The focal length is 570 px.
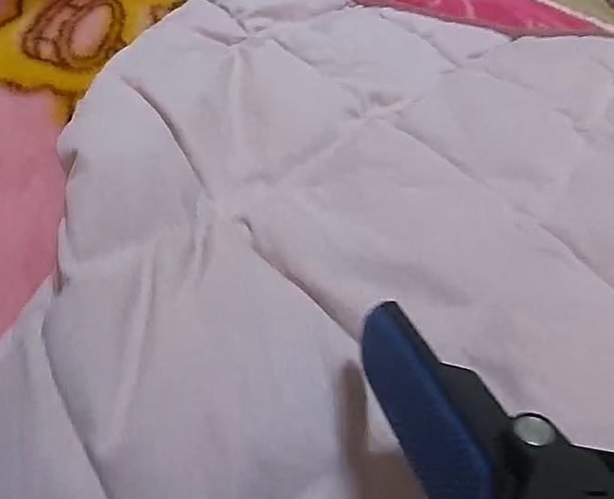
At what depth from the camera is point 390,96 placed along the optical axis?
0.205m

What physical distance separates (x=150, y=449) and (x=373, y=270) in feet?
0.242

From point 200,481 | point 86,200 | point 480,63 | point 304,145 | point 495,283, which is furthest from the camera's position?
point 480,63

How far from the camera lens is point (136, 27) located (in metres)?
0.323

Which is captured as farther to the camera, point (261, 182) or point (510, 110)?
point (510, 110)

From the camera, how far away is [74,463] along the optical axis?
0.325 ft

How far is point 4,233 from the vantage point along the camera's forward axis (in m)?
0.215

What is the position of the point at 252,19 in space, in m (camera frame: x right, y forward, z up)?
(-0.021, 0.232, 0.099)

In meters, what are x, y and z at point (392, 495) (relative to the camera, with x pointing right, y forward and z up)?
(0.021, 0.114, -0.053)

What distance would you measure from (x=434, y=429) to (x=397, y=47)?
0.180m

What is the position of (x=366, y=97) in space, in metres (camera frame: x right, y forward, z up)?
(0.023, 0.202, 0.054)

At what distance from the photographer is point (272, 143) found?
0.176 m

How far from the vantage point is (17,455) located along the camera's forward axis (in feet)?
0.324

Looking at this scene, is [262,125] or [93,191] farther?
[262,125]

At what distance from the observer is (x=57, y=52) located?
289 millimetres

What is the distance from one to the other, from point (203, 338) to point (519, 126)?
0.147 metres

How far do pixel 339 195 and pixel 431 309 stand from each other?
44 mm

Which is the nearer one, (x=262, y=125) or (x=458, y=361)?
(x=458, y=361)

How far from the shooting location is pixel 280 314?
13.3 cm

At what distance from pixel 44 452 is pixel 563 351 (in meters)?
0.128

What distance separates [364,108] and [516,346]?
0.328 ft

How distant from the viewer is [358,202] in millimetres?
165

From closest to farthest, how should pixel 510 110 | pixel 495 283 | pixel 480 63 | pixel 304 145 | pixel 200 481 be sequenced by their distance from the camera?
pixel 200 481, pixel 495 283, pixel 304 145, pixel 510 110, pixel 480 63
